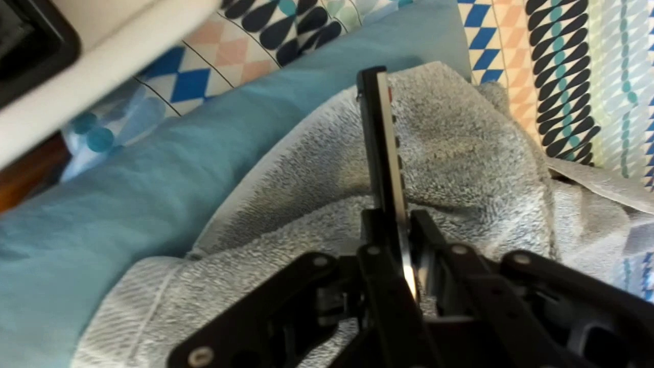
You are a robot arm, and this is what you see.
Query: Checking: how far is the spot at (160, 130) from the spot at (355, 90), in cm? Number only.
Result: 11.8
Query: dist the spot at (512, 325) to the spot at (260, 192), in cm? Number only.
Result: 15.9
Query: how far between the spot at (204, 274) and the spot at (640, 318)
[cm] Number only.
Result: 17.3
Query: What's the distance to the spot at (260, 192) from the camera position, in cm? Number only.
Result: 21.8
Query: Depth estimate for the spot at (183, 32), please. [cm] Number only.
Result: 22.1
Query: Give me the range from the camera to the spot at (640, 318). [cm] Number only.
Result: 9.3
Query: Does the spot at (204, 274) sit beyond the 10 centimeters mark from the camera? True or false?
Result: true
